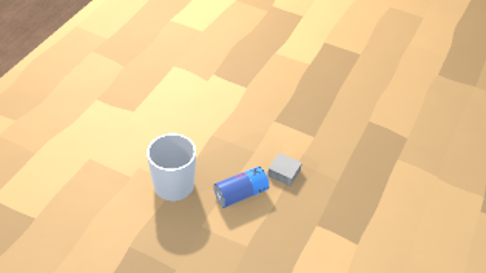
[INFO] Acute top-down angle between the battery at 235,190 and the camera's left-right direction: 28 deg
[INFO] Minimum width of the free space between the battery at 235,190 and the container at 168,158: 21 mm
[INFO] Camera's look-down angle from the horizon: 48 deg
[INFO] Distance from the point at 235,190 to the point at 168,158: 79 mm
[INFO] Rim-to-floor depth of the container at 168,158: 46 mm
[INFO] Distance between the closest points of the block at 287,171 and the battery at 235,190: 11 mm
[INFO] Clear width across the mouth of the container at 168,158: 43 mm
